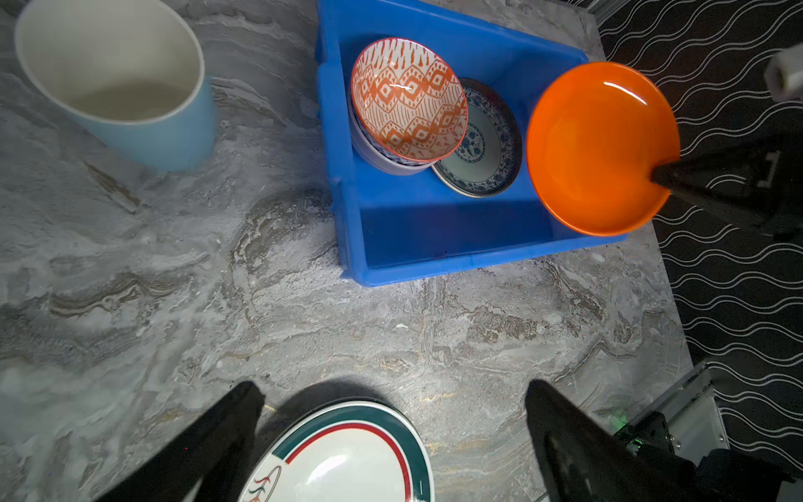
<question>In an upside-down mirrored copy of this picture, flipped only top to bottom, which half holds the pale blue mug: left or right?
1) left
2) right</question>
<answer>1) left</answer>
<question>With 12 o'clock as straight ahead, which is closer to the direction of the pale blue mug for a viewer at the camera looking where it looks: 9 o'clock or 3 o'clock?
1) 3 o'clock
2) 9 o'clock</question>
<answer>2) 9 o'clock</answer>
